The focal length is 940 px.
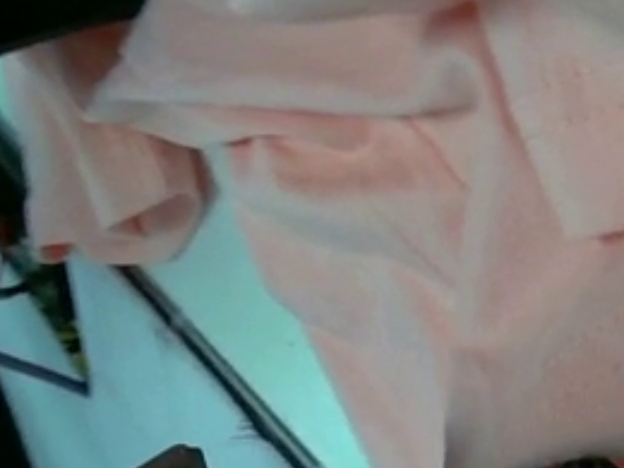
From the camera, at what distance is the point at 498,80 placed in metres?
0.162

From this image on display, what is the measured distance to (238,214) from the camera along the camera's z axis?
0.255 m

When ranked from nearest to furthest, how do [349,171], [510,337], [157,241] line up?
[510,337], [349,171], [157,241]

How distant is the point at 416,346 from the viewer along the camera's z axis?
0.224 m

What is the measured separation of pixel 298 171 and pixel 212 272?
4.06 inches

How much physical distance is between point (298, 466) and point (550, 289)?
0.570 ft

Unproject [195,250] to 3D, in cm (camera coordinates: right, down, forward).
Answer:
(-3.9, 0.6, 32.9)

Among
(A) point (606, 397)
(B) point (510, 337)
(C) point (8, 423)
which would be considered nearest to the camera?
(A) point (606, 397)

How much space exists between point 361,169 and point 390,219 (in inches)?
0.56

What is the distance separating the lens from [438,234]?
0.201 meters

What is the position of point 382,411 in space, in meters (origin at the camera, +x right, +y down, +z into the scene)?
(0.019, 0.047, 0.245)

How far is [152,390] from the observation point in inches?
16.00

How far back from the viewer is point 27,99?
1.303 ft

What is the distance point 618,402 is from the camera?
134 mm

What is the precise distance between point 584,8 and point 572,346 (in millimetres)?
51

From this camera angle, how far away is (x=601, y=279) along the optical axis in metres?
0.144

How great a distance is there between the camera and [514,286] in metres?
0.159

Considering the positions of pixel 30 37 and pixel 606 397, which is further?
pixel 30 37

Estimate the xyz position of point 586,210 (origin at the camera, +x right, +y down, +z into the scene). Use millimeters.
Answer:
(44, -4, 149)

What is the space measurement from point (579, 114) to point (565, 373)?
1.63 inches

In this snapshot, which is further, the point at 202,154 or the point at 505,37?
the point at 202,154

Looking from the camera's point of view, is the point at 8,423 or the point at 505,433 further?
the point at 8,423

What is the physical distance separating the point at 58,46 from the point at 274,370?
11.5 centimetres
